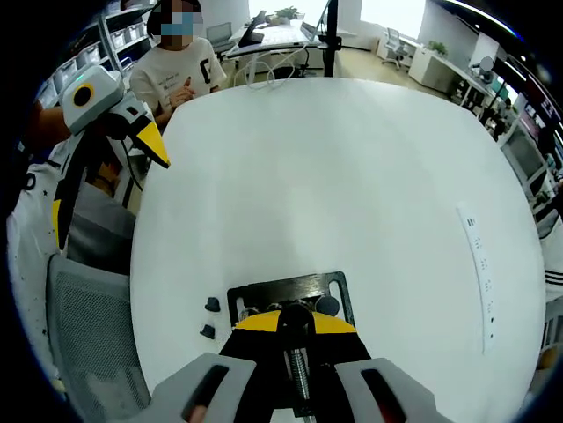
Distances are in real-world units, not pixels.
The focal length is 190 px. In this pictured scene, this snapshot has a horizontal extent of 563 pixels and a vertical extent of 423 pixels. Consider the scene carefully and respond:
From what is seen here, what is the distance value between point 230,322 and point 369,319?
0.537 ft

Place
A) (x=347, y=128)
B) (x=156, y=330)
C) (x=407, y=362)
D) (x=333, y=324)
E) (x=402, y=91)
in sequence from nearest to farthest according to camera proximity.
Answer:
(x=333, y=324)
(x=407, y=362)
(x=156, y=330)
(x=347, y=128)
(x=402, y=91)

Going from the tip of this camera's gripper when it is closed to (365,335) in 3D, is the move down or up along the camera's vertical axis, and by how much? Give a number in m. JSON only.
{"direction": "down", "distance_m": 0.070}

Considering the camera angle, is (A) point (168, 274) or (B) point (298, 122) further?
(B) point (298, 122)

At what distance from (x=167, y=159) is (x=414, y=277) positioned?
0.993 feet

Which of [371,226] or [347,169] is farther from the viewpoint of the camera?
[347,169]

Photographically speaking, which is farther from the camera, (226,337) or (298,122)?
(298,122)

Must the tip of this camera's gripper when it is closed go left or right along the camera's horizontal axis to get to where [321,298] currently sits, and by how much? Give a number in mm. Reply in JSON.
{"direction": "right", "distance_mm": 21}

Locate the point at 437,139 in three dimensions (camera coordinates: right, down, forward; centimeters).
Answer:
(35.6, -20.5, 31.4)

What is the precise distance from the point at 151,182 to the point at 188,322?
0.851ft

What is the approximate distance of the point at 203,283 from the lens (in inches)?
8.25

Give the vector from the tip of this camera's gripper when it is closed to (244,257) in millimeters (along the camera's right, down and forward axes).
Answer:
(-61, -21, 97)

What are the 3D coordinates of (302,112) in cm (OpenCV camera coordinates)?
(2.3, -22.9, 33.3)

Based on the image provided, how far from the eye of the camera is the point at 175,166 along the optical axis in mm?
288

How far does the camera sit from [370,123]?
320mm

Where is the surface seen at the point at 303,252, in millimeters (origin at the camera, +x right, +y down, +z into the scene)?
(16, 34, 223)

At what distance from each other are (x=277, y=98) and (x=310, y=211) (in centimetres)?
30.3

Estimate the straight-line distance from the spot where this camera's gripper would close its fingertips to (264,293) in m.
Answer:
0.048

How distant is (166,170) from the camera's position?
0.286 metres

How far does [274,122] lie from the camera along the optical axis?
0.321m

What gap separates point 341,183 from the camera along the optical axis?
261 millimetres

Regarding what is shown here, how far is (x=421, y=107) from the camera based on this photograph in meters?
0.373

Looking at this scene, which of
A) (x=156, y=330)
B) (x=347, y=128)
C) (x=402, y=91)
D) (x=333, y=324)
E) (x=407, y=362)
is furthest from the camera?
(x=402, y=91)

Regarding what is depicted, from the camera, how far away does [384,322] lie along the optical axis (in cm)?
18.5

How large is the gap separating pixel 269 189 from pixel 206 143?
6.87 inches

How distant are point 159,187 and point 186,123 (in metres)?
0.185

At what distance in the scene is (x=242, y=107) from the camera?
349 mm
